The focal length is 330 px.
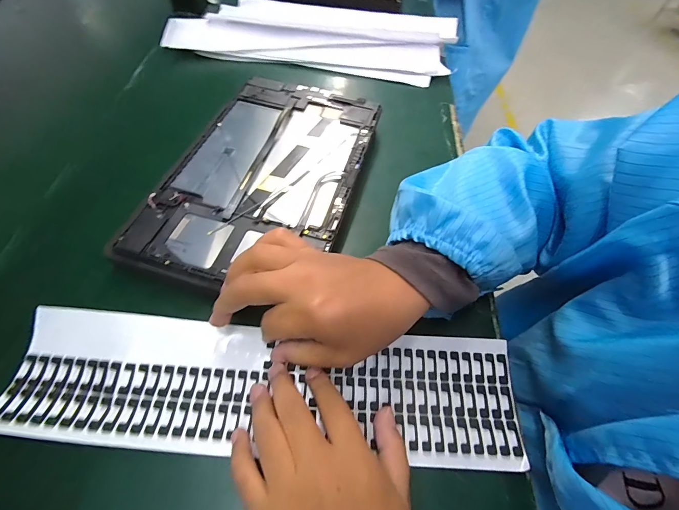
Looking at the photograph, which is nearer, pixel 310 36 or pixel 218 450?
pixel 218 450

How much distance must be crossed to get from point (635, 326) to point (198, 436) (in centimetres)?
25.6

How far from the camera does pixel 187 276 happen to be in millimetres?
235

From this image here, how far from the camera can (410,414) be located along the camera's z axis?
21.8 cm

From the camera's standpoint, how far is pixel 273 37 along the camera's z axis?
451 millimetres

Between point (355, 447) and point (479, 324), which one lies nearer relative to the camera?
point (355, 447)

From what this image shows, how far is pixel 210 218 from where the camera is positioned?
10.26 inches

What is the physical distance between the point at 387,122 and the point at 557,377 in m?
0.296

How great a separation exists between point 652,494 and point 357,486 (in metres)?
0.134

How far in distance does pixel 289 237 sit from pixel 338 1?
0.462 metres

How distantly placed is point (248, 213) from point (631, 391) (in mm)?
256

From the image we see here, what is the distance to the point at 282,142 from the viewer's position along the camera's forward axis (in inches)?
12.39

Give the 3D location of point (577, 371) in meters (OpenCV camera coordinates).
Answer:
(0.134, 0.065, 0.188)

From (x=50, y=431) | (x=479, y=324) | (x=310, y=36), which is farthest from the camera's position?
(x=310, y=36)

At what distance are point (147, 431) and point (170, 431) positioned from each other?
0.013m

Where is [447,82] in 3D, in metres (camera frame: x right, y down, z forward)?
(0.136, -0.218, 0.418)

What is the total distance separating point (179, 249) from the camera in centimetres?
24.5

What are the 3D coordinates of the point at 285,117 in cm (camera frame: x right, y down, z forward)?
(-5.4, -13.9, 33.4)

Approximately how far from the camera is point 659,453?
5.60 inches

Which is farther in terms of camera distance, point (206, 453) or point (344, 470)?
point (206, 453)

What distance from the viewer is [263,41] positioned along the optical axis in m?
0.452

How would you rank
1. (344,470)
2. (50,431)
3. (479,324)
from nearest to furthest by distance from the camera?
(344,470), (50,431), (479,324)

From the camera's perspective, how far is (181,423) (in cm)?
20.6
